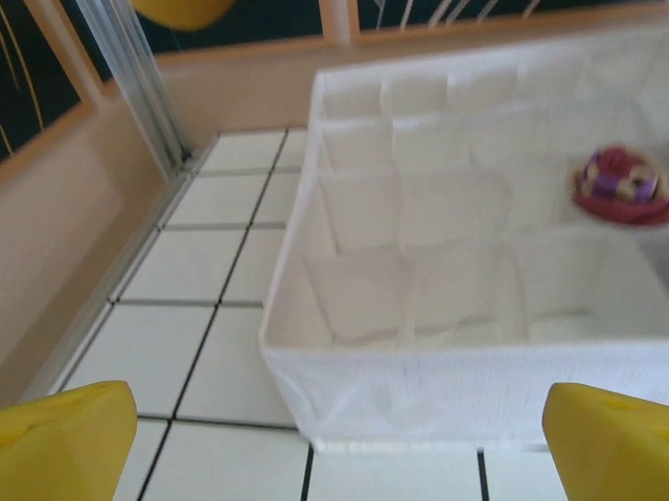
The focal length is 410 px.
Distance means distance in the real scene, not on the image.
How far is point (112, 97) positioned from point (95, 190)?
0.395ft

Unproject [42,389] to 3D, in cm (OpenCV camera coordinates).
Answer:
(-22.0, 10.4, 31.0)

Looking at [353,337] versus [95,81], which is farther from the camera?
[95,81]

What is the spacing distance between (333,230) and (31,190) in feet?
0.929

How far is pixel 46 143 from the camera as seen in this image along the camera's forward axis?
1.291ft

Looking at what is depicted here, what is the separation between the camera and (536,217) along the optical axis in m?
0.288

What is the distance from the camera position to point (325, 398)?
0.204 meters

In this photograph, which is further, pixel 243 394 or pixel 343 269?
pixel 243 394

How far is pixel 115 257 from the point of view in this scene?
458 mm

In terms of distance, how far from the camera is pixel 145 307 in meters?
0.357

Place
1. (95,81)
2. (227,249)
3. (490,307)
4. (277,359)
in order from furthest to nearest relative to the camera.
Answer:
1. (95,81)
2. (227,249)
3. (490,307)
4. (277,359)

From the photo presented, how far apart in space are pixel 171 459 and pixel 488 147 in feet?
1.067

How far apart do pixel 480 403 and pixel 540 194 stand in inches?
6.43

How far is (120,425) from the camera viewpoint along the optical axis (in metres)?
0.089

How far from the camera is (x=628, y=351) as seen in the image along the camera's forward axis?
0.165 m

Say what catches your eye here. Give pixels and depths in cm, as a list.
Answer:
- red-and-purple roll (619, 183): 23.4 cm

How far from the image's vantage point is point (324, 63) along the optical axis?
49.4cm

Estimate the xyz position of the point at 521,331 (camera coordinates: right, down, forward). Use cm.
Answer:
(11.7, 4.9, 25.6)
